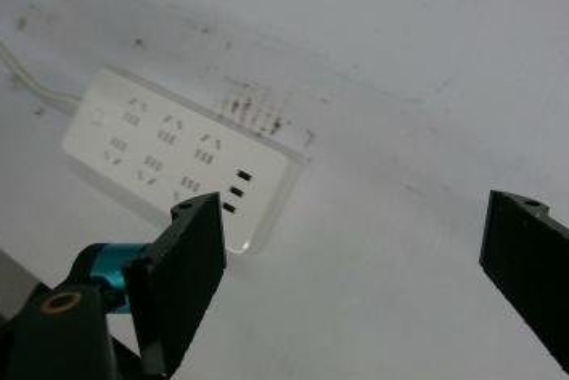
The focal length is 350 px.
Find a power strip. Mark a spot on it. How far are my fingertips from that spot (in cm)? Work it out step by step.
Where the fingertips would meet: at (343, 211), depth ≈ 11.2 cm
Power strip: at (172, 155), depth ≈ 29.3 cm
Ahead = object depth - fingertip depth = 29.3 - 11.2 = 18.1 cm
Right of the fingertips ≈ -12.9 cm
Down from the fingertips ≈ -3.6 cm
Total distance = √(ahead² + right² + down²) = √(18.1² + (-12.9)² + (-3.6)²) = 22.5 cm
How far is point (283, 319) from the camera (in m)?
0.282
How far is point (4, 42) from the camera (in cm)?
39.4
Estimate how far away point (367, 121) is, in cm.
28.6
